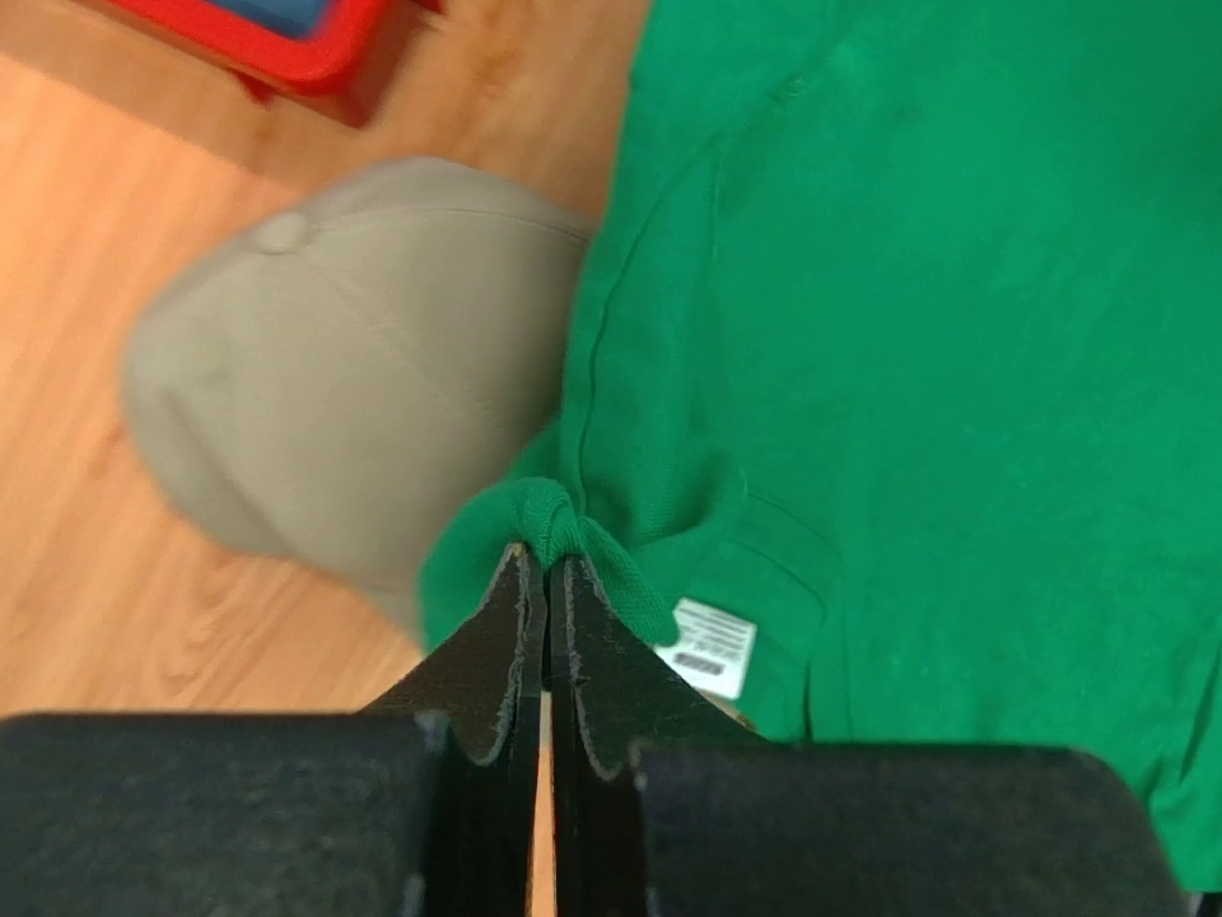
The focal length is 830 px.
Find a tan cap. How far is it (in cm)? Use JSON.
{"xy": [346, 352], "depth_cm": 30.5}
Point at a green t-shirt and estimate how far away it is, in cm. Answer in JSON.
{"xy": [952, 431], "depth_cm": 30.8}
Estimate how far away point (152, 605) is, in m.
0.347
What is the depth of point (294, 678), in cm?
34.2
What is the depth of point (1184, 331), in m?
0.302
